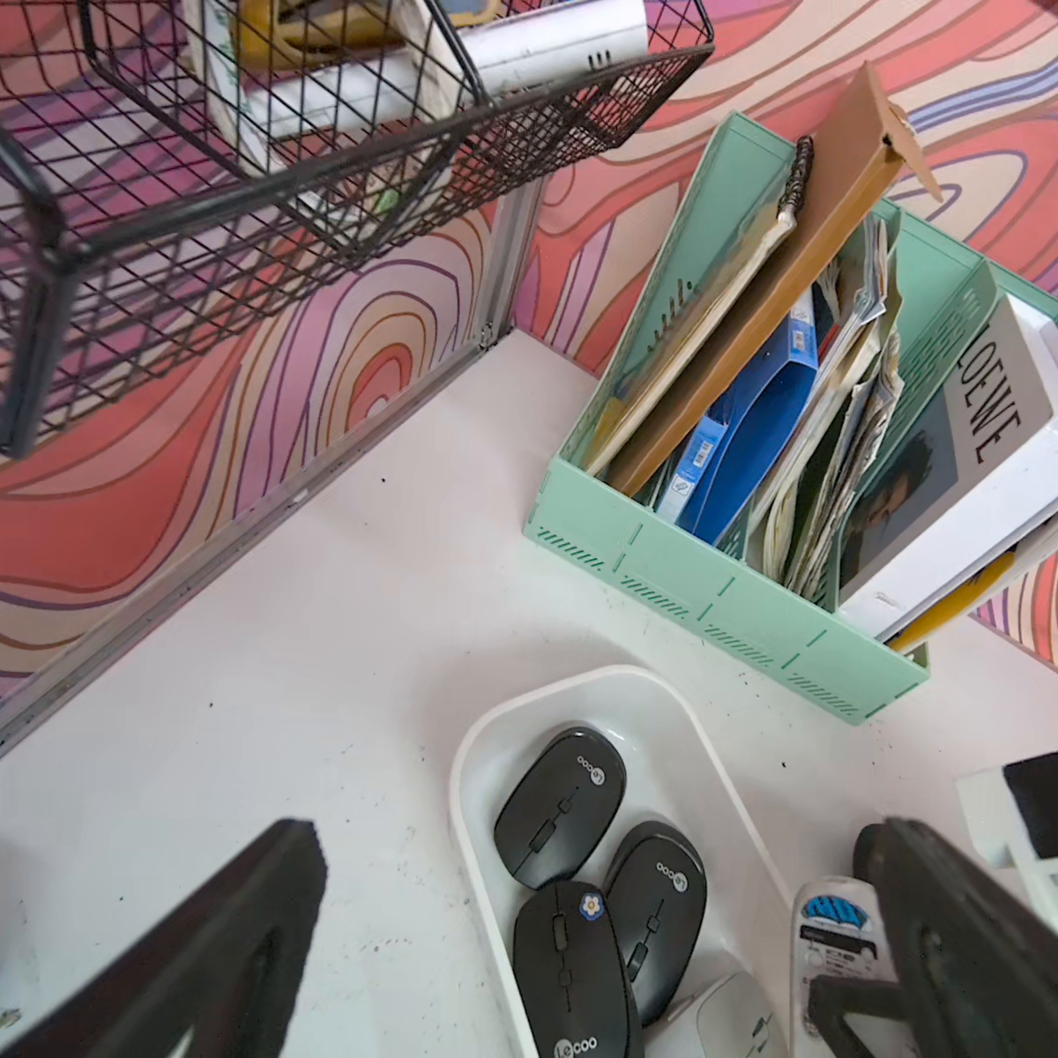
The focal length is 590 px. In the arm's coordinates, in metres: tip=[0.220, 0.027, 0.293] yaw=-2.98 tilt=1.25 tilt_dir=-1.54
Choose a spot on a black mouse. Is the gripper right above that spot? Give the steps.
Black mouse: pixel (559, 809)
Going straight down, the gripper lands at: (390, 1027)
Gap right in the image ≈ 0.072 m
Gap up in the image ≈ 0.095 m
Image right, in the arm's axes = (cos(yaw), sin(yaw)) = (cos(-2.98), sin(-2.98)) = (-0.987, -0.161)
Image up, in the arm's axes = (-sin(yaw), cos(yaw)) = (0.161, -0.987)
Move = gap right × image right + gap up × image up = 0.072 × (-0.987, -0.161) + 0.095 × (0.161, -0.987) = (-0.056, -0.105) m
Goal = tip + move = (0.220, 0.027) + (-0.056, -0.105) = (0.164, -0.078) m
Distance to move = √((-0.056)² + (-0.105)²) = 0.119 m
Lined up (within 0.02 m)? 0.119 ≥ 0.02, so no
